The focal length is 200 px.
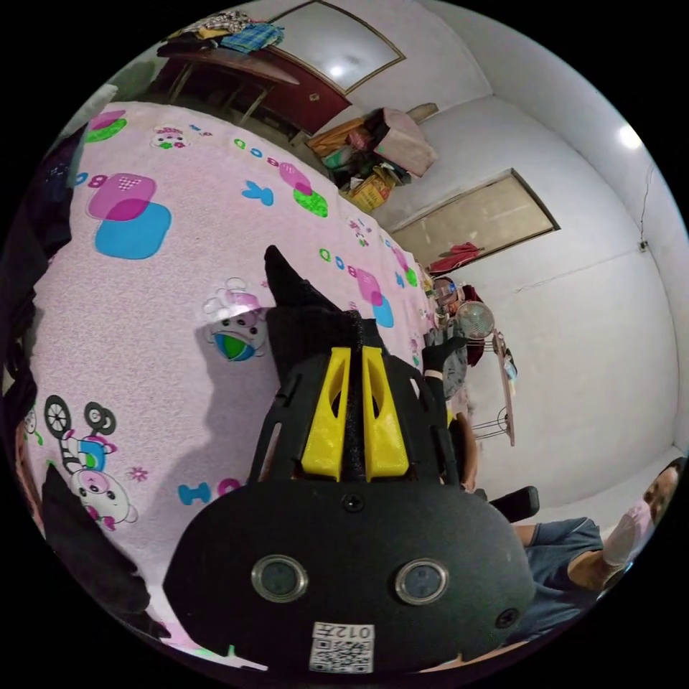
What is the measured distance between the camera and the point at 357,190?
212.7 centimetres

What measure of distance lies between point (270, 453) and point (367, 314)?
58.9cm

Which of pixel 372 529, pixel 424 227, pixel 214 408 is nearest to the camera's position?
pixel 372 529

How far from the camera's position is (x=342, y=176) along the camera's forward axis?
2313 mm

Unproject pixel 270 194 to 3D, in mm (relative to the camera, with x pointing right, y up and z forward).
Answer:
(-203, 409, 416)

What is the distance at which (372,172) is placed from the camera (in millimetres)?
2040

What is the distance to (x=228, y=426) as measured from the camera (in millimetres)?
263

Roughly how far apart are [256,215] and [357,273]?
0.360 m

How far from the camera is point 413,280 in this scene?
3.546ft

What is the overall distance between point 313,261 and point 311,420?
0.491 meters

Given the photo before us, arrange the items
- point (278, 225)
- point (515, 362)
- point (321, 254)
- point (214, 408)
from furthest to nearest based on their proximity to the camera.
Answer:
point (515, 362) → point (321, 254) → point (278, 225) → point (214, 408)

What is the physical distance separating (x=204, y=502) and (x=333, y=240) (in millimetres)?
704

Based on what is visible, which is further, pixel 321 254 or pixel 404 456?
pixel 321 254

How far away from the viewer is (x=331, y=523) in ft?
0.136

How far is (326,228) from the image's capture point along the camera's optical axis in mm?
565

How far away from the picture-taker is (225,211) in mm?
316

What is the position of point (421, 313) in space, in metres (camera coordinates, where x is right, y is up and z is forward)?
(0.410, 0.205, 1.065)

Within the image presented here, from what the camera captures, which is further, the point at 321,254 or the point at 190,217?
the point at 321,254

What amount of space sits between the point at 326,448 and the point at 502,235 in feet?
7.832

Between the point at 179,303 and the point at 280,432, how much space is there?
30.4 centimetres

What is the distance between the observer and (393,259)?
3.070 ft

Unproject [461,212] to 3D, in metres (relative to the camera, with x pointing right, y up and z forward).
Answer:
(1.280, 1.558, 1.741)
